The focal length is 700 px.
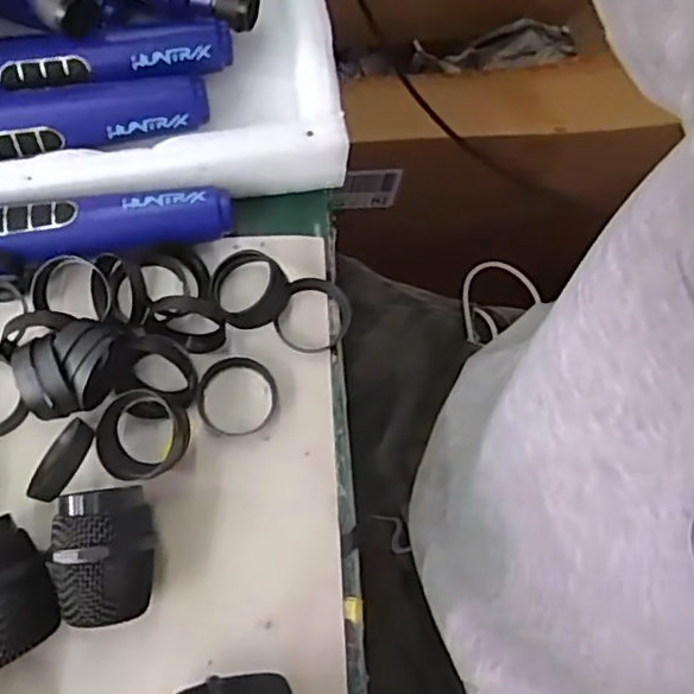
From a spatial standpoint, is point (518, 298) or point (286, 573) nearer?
point (286, 573)

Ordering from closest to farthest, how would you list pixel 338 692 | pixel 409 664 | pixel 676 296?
pixel 676 296 → pixel 338 692 → pixel 409 664

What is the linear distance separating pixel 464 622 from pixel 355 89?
0.54m

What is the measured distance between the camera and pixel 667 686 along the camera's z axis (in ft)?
0.99

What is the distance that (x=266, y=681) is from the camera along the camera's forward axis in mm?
320

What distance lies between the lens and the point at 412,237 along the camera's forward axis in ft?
2.75

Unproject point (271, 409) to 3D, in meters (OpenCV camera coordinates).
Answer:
(-0.042, 0.034, 0.383)

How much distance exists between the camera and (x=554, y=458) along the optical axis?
368 millimetres

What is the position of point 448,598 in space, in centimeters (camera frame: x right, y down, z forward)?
(5.5, 13.7, 39.3)

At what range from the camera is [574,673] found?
1.076 ft

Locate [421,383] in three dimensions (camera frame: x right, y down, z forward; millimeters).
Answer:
(57, 28, 546)

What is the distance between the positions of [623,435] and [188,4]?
1.151 feet

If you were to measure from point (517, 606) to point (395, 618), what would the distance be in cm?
17.2

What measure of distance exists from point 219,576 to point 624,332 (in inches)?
9.03

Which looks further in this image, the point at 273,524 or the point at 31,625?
the point at 273,524

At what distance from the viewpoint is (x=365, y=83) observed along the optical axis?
2.403 feet

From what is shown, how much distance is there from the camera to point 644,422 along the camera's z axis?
0.34m

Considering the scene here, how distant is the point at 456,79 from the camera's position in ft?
2.45

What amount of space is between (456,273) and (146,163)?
1.849ft

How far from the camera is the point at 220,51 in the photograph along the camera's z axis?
407 millimetres

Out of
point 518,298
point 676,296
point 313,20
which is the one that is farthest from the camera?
point 518,298

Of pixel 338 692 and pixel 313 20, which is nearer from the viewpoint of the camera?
pixel 338 692

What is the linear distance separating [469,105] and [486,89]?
0.131ft
